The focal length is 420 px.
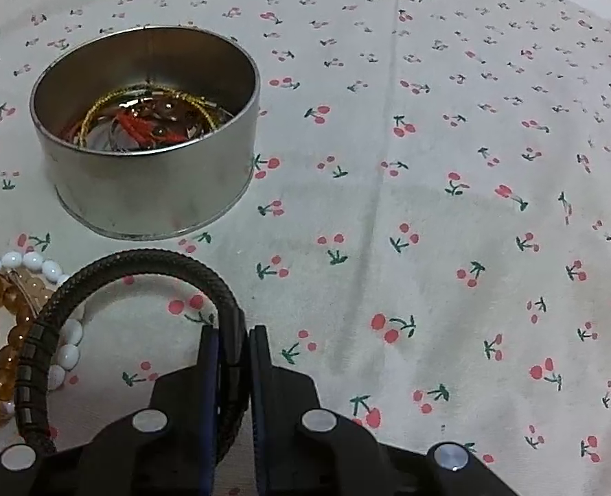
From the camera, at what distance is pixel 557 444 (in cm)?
13.5

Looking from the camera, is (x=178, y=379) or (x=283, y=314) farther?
(x=283, y=314)

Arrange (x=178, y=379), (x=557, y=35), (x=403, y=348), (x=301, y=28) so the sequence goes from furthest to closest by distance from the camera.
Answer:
1. (x=557, y=35)
2. (x=301, y=28)
3. (x=403, y=348)
4. (x=178, y=379)

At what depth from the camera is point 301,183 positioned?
187mm

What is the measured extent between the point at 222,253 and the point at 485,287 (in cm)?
11.0

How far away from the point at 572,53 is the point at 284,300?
360 millimetres

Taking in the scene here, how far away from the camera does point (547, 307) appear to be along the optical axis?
16.7 cm

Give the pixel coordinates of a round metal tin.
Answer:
[147, 134]

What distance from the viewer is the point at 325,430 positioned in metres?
0.075

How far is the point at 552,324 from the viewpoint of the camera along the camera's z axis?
0.164 meters

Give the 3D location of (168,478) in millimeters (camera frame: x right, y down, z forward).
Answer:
(-22, 40, 62)

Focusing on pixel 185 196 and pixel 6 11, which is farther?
pixel 6 11

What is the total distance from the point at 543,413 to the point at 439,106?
170 millimetres

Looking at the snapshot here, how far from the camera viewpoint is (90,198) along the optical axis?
14.8 centimetres

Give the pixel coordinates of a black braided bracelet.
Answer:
(123, 278)

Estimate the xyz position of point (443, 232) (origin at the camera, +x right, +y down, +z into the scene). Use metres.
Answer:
(0.060, -0.006, 0.177)

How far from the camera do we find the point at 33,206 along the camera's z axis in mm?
164

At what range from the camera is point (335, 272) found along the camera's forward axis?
0.164m

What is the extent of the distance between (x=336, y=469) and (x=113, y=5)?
0.343 meters
